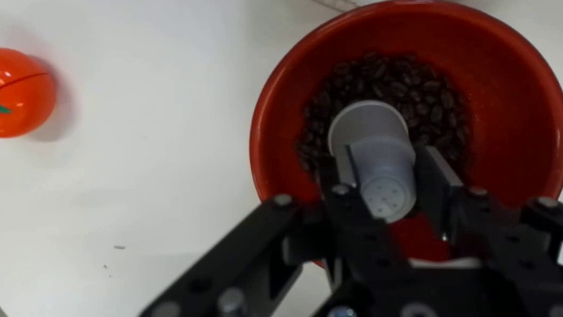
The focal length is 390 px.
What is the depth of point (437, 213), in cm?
14.4
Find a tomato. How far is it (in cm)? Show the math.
Location: (12, 93)
Endpoints: (13, 49), (13, 137)
Size in pixels = 137 − 49 = 88 px
Physical size ≈ 5.6 cm
Distance = focal length × physical size ÷ size in pixels = 390 × 5.6 ÷ 88 = 24.8 cm
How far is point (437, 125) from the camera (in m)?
0.24
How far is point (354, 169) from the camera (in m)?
0.15
